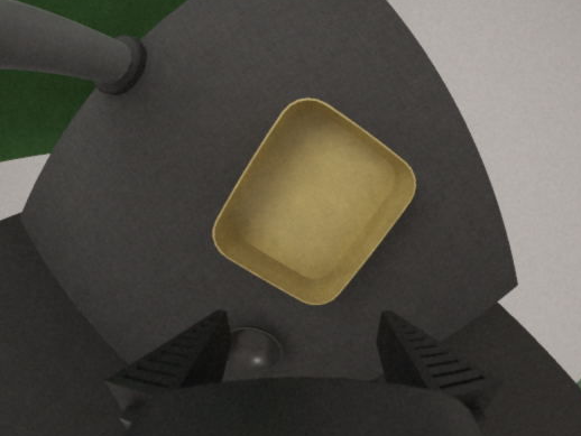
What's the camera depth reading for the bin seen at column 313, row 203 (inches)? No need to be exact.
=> approximately 13 inches
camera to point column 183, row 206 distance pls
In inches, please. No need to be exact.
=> approximately 14 inches
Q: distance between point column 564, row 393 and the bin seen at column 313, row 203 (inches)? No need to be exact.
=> approximately 23 inches
